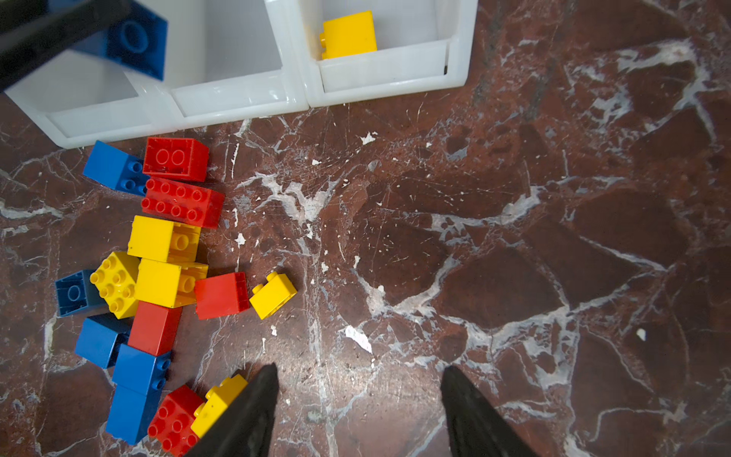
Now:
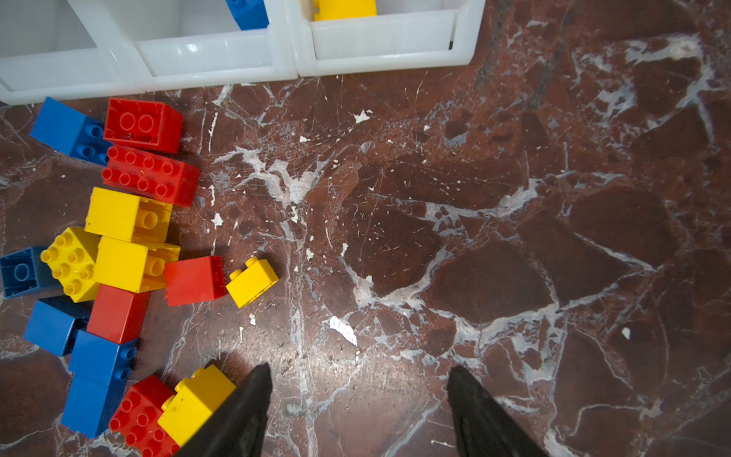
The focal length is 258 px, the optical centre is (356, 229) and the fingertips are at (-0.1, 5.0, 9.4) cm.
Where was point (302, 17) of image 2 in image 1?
[310, 57]
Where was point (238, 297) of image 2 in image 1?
[261, 310]
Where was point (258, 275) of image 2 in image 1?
[278, 289]
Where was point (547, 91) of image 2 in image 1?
[542, 103]
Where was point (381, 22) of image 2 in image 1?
[381, 55]
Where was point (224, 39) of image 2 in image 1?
[244, 81]
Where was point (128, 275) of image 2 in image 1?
[163, 293]
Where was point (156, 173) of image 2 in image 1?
[187, 200]
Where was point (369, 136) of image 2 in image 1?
[376, 156]
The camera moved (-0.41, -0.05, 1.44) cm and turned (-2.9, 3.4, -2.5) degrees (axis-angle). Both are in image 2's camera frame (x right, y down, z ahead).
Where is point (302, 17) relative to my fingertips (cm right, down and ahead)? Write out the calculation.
Match in image 1: (310, 57)
Lens distortion: small
With the camera's turn undone = (310, 57) rotated by (2.9, -3.4, 2.5) degrees = (300, 33)
Shift in y = 33 - 17 = 16 px
Pixels from centre = 33 - 229 = -196 px
Depth = (focal length * move down - pixels from centre * move ahead) / shift = (258 * (-0.05) - (-196) * 1.44) / 16 = (-12.9 - (-282.24)) / 16 = 269.34 / 16 = 16.8 cm
Right of the camera ≈ -3.6 cm
Down from the camera ≈ -13.0 cm
From the fingertips = (right, down, depth) - fingertips = (-3.6, -13.0, 16.8) - (-0.1, 5.0, 9.4) = (-3.5, -18.0, 7.4) cm
Would closing now pinch that exact spot? no
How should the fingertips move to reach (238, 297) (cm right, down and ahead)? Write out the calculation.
Match in image 1: (261, 310)
Lens distortion: small
With the camera's turn undone = (261, 310) rotated by (2.9, -3.4, 2.5) degrees = (241, 293)
Shift in y = 293 - 297 = -4 px, too small to triangulate
Estimated depth ≈ 19.4 cm
Right of the camera ≈ -8.8 cm
Down from the camera ≈ 4.8 cm
From the fingertips = (right, down, depth) - fingertips = (-8.8, 4.8, 19.4) - (-0.1, 5.0, 9.4) = (-8.7, -0.2, 10.0) cm
Would closing now pinch that exact spot? no
